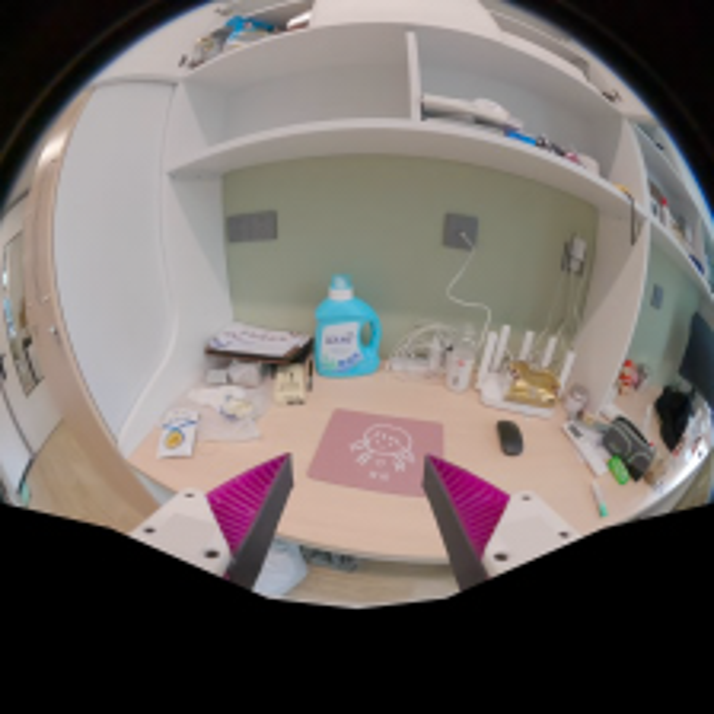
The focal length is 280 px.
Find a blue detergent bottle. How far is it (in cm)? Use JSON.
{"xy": [339, 352], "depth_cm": 74.0}
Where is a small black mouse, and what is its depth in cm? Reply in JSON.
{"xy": [511, 441], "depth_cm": 53.1}
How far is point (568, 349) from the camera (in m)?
0.73
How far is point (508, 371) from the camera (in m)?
0.66
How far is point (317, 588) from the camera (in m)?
0.82
